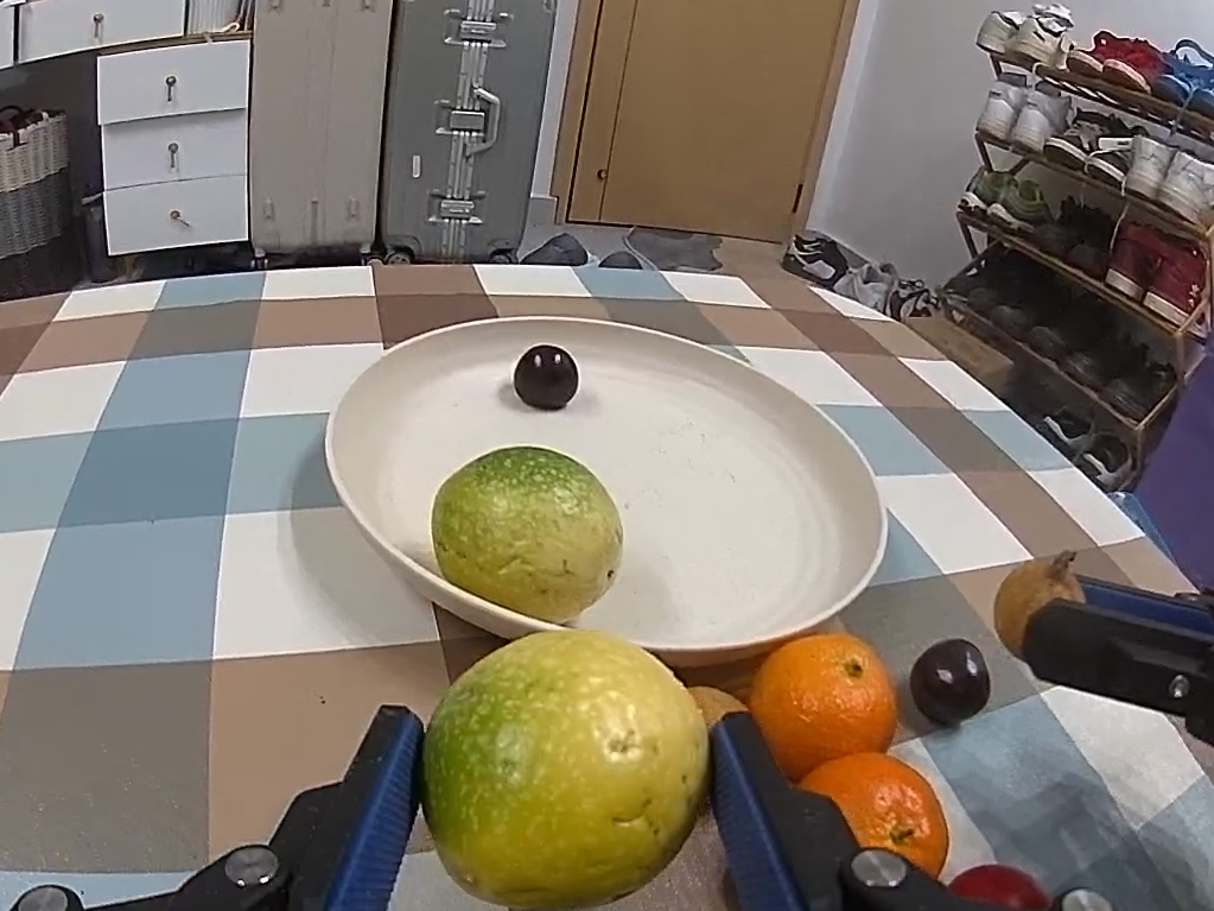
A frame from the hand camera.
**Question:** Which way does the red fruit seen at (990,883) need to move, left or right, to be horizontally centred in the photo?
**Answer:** left

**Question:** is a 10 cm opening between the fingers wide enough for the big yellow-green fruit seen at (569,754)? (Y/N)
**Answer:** Y

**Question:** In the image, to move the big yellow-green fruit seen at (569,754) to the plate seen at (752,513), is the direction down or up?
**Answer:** up

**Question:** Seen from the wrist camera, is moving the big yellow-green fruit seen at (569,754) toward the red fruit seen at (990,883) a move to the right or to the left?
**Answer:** right

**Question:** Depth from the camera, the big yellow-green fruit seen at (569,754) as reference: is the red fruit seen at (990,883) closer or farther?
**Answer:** farther

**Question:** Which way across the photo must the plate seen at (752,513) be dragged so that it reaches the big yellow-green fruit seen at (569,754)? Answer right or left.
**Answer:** left

